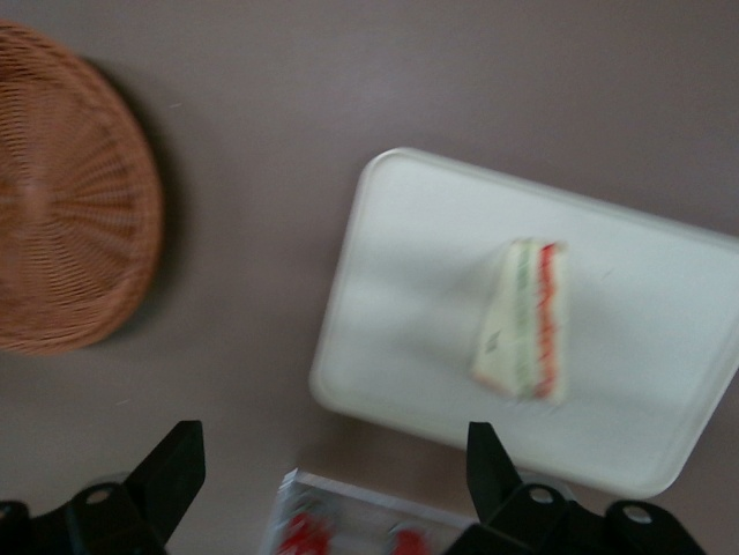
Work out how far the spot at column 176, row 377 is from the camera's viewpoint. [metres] 0.484 meters
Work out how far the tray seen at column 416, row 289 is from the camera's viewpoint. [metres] 0.427 meters
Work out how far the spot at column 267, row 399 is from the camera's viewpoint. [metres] 0.479 meters
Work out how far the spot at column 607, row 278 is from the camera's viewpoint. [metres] 0.409 meters
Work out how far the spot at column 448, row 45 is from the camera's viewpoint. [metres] 0.375 meters
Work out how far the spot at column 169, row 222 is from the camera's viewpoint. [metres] 0.438 meters
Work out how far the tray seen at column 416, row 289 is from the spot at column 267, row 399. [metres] 0.201 meters
